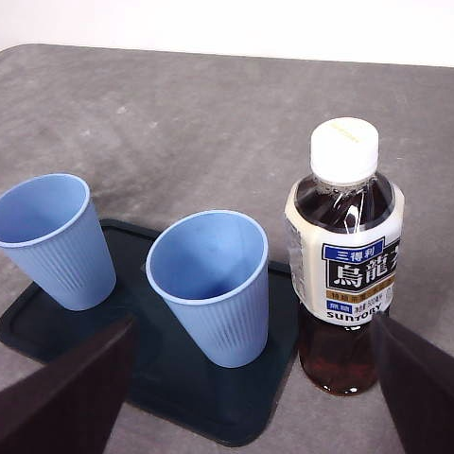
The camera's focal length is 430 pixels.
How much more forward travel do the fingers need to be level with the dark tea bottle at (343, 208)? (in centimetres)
8.7 centimetres along the approach axis.
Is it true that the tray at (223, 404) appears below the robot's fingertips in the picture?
Yes.
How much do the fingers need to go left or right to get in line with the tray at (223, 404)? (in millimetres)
I'd say 23 millimetres left.
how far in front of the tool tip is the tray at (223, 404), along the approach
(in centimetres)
Approximately 14.4 centimetres.
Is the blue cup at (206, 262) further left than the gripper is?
yes
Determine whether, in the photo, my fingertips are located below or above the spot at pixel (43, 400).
In the photo, the fingertips are above the spot at pixel (43, 400).
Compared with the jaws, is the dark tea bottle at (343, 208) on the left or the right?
Should be right.
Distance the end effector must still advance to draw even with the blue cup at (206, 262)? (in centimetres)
Something like 20.2 centimetres.
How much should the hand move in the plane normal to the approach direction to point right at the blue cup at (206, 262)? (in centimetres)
It's 3.8 centimetres left and 7.8 centimetres down.
